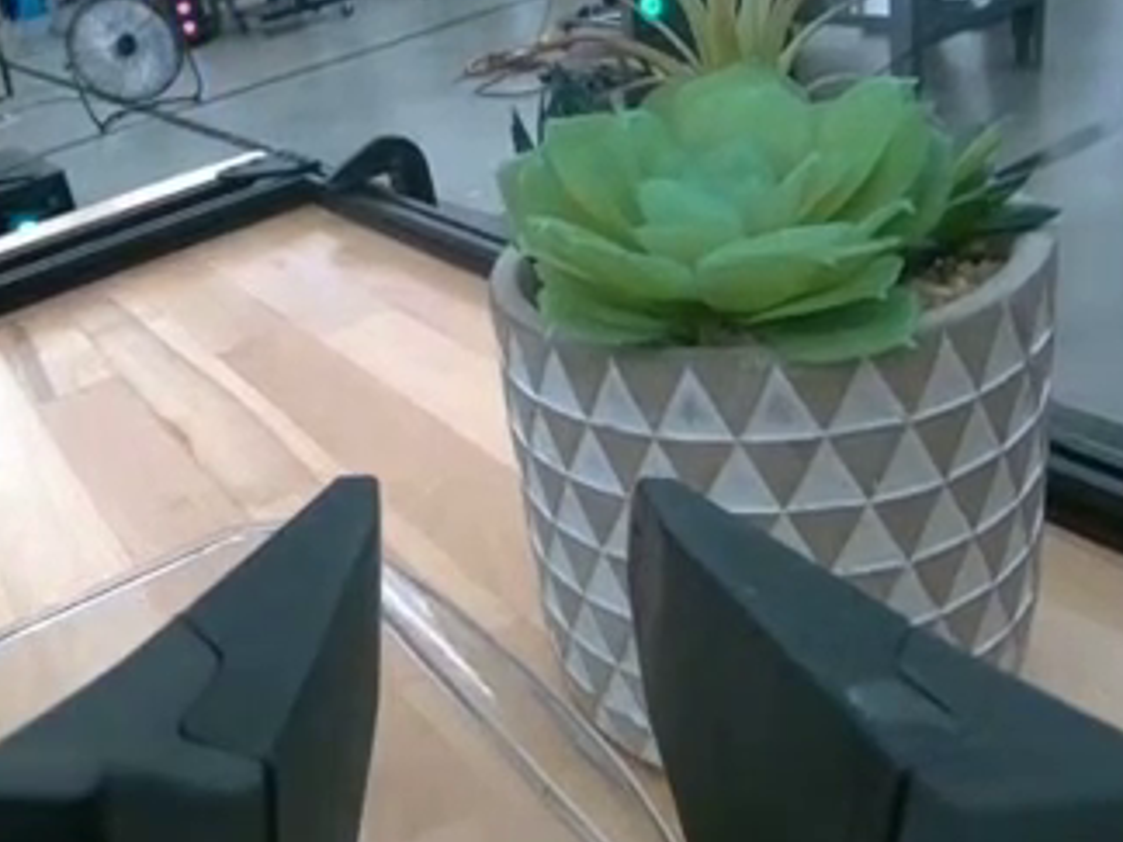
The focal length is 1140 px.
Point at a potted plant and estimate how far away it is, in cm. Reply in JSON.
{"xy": [771, 278], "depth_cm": 21.1}
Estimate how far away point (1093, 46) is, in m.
3.47
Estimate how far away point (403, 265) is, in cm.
67.4
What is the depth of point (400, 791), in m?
0.30
